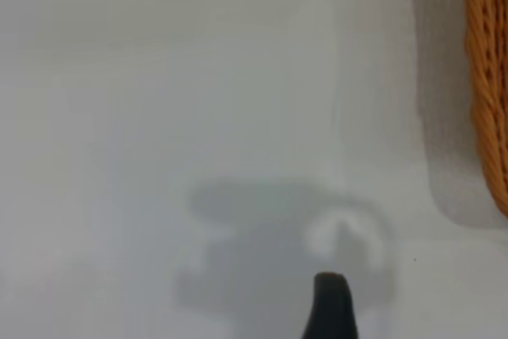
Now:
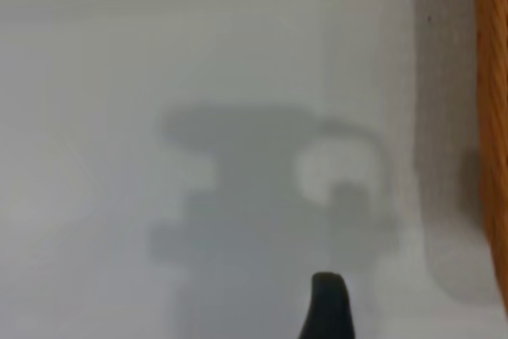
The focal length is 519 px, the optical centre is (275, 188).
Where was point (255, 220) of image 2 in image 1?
[282, 158]
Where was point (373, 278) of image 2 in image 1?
[384, 207]
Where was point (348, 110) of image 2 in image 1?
[359, 65]
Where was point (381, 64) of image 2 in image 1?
[385, 27]
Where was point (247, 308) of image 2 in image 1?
[276, 233]
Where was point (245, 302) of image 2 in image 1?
[274, 228]
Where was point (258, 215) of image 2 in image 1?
[285, 154]
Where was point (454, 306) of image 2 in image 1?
[457, 231]
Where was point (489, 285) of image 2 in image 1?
[487, 212]
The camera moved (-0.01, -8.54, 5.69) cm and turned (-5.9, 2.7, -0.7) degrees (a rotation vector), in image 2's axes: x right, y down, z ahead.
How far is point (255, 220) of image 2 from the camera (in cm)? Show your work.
In image 1: (282, 158)
Lens distortion: small
With the camera's turn undone = (282, 158) rotated by (5.9, -2.7, 0.7) degrees = (258, 104)
Disparity in y = 104 - 220 = -116 px
Pixels from centre = 104 - 188 = -84 px
Depth = (focal length × move down - pixels from centre × move ahead) / disparity = (519 × (-8.54) - (-84) × 5.69) / (-116) = (-4432.26 - (-477.96)) / (-116) = -3954.3 / (-116) = 34.1 cm
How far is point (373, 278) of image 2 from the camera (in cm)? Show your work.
In image 1: (384, 207)
Lens distortion: small
With the camera's turn undone = (384, 207) rotated by (5.9, -2.7, 0.7) degrees = (359, 155)
Disparity in y = 155 - 278 = -123 px
Pixels from centre = 155 - 188 = -33 px
Depth = (focal length × move down - pixels from centre × move ahead) / disparity = (519 × (-8.54) - (-33) × 5.69) / (-123) = (-4432.26 - (-187.77)) / (-123) = -4244.49 / (-123) = 34.5 cm
